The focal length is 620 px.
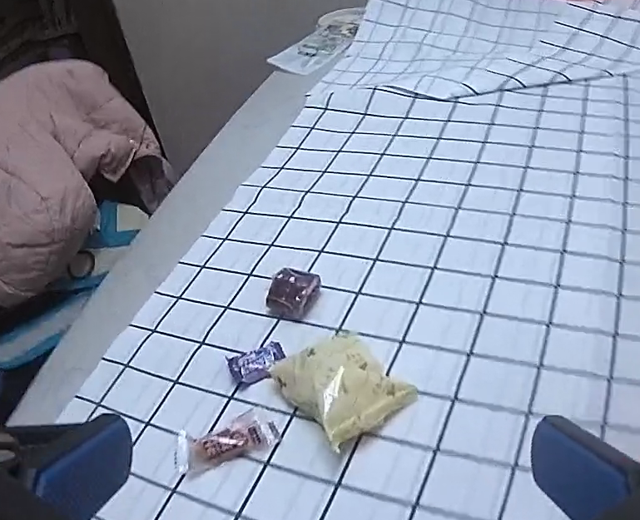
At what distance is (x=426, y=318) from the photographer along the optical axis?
1.436 feet

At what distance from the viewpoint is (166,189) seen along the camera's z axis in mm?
1221

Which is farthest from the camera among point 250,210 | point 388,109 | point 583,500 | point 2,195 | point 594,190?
point 2,195

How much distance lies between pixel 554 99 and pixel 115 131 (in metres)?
0.78

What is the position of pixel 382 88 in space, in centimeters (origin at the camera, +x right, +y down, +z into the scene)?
(7.2, -20.1, 70.6)

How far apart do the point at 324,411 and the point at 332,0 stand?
92.0cm

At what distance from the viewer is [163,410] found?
0.42 metres

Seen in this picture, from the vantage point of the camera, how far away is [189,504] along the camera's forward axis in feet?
1.16

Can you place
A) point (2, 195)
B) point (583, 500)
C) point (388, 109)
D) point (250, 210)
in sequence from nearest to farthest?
point (583, 500)
point (250, 210)
point (388, 109)
point (2, 195)

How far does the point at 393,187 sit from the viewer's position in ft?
1.87

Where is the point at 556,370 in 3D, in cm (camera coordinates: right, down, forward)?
(15.4, 7.2, 37.9)

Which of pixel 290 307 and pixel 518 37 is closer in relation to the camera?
pixel 290 307

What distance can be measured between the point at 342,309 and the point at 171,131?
105.4cm

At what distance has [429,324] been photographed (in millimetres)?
433

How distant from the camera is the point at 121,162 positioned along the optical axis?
1089 mm

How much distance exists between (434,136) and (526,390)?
1.095 ft

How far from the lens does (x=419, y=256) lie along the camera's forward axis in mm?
491

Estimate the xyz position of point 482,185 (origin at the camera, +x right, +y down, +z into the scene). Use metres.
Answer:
(0.147, -0.068, 0.547)

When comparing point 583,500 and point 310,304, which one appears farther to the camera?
point 310,304

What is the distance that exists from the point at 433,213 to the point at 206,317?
0.21 metres

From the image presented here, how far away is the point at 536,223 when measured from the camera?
49.4 centimetres

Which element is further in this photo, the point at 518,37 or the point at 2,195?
the point at 2,195

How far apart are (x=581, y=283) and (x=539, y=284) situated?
0.105ft
